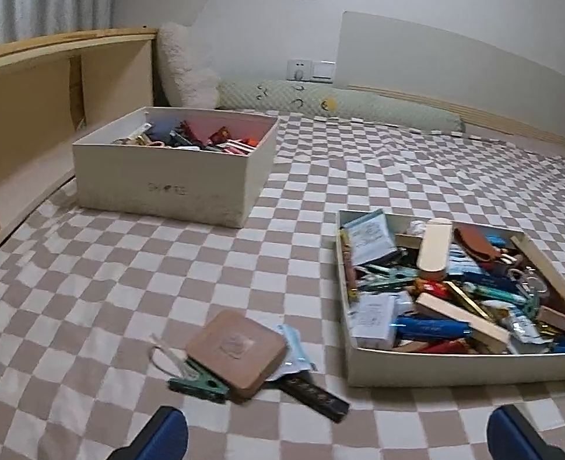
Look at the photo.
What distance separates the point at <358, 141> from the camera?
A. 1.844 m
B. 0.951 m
B.
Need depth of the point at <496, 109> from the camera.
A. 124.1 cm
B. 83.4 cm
A.
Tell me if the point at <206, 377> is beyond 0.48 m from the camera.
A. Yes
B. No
B.
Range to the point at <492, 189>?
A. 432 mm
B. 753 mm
B.
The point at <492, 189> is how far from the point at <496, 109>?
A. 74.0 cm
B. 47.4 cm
A.
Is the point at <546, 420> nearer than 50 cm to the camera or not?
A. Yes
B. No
A.
